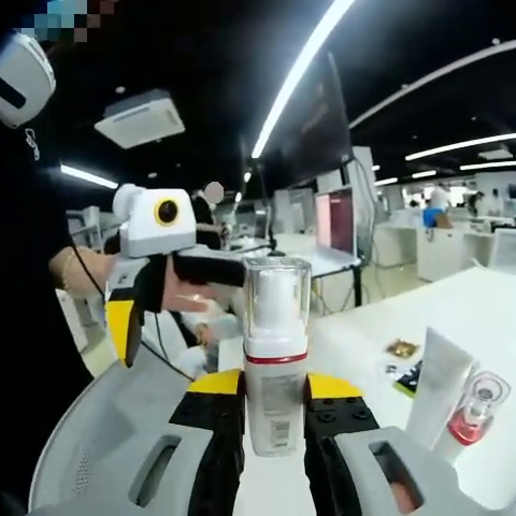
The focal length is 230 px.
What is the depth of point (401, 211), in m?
3.109
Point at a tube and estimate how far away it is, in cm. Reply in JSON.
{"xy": [438, 392], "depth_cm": 14.0}
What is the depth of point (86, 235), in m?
4.124
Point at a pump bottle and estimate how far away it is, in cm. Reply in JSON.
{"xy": [275, 367], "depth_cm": 9.2}
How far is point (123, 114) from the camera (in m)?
1.601
